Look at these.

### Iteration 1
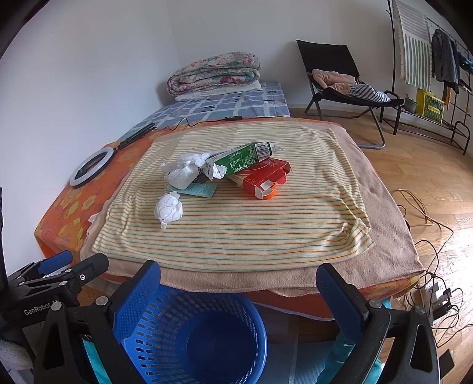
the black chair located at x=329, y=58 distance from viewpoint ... 47.9 inches.
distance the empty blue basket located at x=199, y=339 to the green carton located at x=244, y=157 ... 19.2 inches.
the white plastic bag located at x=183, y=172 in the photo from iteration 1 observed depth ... 13.5 inches.

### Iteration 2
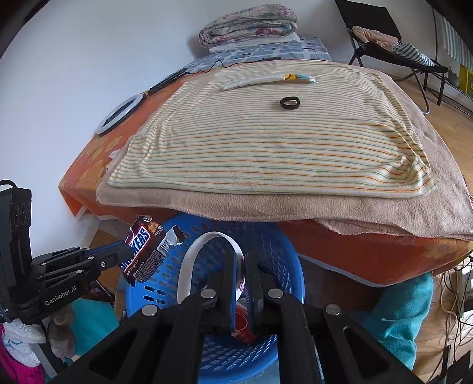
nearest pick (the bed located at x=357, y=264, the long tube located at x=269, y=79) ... The bed.
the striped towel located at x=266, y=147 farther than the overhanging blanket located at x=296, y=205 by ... 2.5 inches.
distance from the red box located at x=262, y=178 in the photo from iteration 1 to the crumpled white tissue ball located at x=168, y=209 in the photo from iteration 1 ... 6.5 inches.
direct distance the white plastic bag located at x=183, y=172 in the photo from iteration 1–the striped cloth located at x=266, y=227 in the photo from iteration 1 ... 7.2 inches.
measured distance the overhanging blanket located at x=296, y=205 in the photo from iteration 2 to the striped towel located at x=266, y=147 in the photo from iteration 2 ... 3.8 inches.
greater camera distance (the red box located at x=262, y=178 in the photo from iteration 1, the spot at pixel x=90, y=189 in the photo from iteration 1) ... The spot at pixel x=90, y=189 in the photo from iteration 1.
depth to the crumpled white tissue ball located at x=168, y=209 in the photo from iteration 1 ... 12.1 inches.
